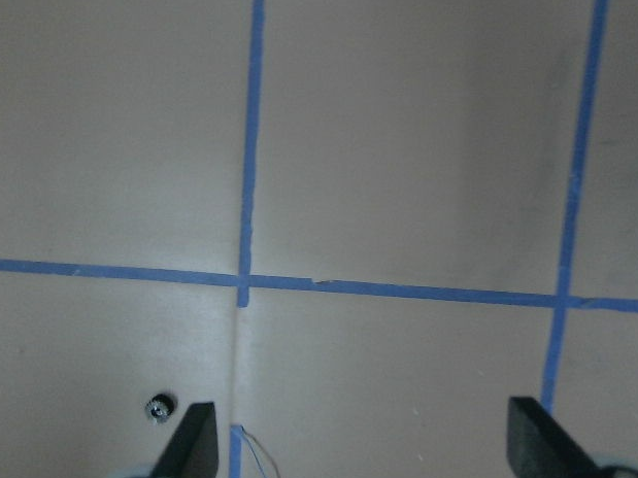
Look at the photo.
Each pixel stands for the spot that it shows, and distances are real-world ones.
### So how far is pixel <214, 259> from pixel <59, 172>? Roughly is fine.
14 centimetres

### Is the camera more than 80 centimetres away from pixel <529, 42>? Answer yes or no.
No

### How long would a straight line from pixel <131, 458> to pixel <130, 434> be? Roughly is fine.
2 centimetres

